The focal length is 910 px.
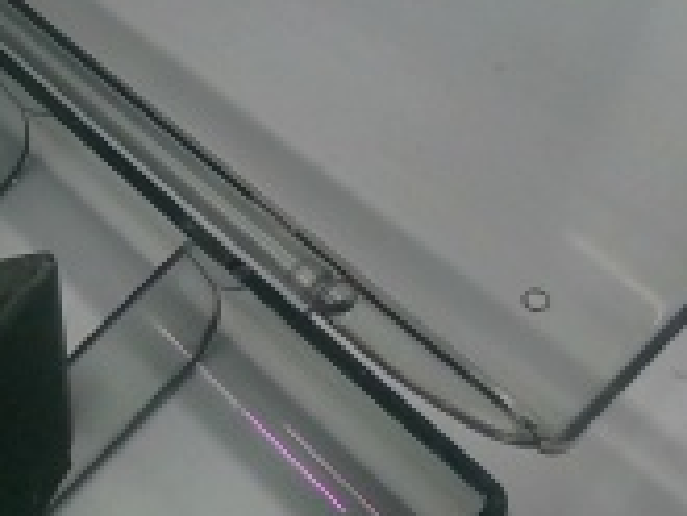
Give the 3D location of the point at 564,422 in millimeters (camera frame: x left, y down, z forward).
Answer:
(-32, 24, 134)

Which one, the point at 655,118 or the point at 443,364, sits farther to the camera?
the point at 655,118

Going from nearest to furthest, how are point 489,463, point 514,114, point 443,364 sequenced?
point 443,364
point 489,463
point 514,114

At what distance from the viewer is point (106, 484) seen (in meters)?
0.15

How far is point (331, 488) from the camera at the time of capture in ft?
0.45

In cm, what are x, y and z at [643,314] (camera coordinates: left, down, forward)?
(-4.6, 0.9, 13.9)

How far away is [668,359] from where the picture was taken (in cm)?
13.6

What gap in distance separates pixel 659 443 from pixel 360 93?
0.08m

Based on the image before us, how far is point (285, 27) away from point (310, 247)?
0.293 feet

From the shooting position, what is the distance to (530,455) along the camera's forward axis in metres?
0.13

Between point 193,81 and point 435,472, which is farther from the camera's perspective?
point 193,81

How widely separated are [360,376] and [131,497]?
4.1 centimetres

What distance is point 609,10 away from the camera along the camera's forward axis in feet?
0.54

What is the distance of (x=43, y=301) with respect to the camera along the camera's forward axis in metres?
0.09

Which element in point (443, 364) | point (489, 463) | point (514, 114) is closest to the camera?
point (443, 364)

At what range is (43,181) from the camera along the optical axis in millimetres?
176

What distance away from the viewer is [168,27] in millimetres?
189

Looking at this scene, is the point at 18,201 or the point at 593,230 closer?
the point at 593,230

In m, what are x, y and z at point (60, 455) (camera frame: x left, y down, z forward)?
(0.028, 0.020, 0.090)

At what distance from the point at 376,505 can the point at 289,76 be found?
0.275 ft

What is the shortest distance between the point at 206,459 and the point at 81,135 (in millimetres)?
55

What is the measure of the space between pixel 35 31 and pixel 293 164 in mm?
52

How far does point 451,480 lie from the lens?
0.13 metres
